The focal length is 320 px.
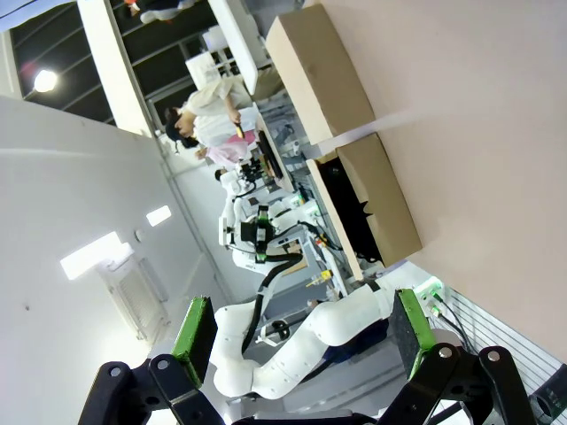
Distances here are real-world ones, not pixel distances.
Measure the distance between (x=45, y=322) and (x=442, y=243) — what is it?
87.12 inches

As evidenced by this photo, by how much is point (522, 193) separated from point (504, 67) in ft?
0.425

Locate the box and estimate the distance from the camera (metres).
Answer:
[368, 199], 0.560 metres

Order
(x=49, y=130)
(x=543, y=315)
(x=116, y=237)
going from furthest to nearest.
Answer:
(x=116, y=237) → (x=49, y=130) → (x=543, y=315)

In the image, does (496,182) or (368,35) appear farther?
(368,35)

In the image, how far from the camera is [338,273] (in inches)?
97.65

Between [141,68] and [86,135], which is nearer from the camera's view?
[86,135]

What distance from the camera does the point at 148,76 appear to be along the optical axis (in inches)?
214.74

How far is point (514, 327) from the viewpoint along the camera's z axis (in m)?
0.351

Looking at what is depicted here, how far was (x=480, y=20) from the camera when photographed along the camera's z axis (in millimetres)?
215

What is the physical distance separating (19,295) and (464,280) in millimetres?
2197

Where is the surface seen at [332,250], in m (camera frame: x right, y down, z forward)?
(0.380, 0.247, 2.474)

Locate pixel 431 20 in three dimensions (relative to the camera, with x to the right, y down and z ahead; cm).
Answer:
(16.1, -21.4, 27.8)

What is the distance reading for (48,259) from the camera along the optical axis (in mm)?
1870

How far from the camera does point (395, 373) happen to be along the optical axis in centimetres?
348.1

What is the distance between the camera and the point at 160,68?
18.004 feet

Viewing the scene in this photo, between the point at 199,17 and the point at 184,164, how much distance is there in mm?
2957

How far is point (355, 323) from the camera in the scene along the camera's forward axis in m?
0.830
